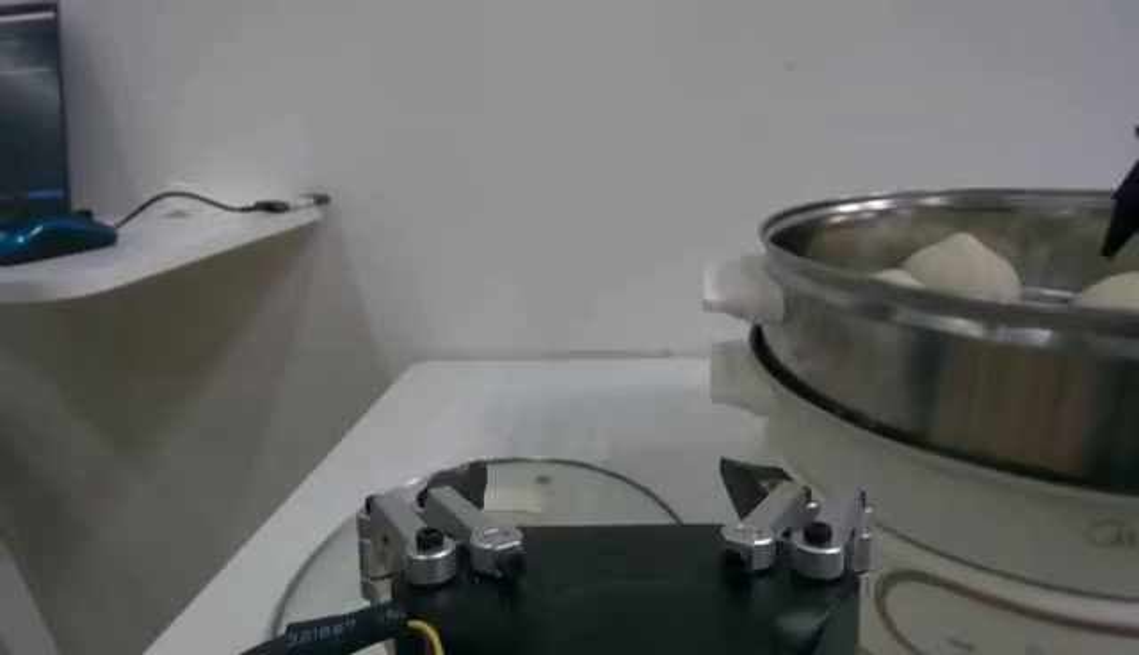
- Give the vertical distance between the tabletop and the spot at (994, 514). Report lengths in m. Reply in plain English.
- Relative to the tabletop, the height of the spot at (994, 514) is 0.123m.
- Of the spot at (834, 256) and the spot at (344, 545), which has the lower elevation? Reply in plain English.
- The one that's lower is the spot at (344, 545).
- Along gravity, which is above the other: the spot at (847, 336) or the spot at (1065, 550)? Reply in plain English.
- The one that's higher is the spot at (847, 336).
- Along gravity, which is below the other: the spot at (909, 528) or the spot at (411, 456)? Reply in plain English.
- Of the spot at (909, 528) and the spot at (411, 456), the spot at (411, 456) is lower.
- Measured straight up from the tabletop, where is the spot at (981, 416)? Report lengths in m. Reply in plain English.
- The spot at (981, 416) is 0.169m above the tabletop.
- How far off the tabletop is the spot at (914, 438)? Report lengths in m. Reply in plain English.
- Measured up from the tabletop, the spot at (914, 438) is at 0.150m.
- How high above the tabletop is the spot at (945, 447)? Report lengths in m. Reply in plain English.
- The spot at (945, 447) is 0.151m above the tabletop.
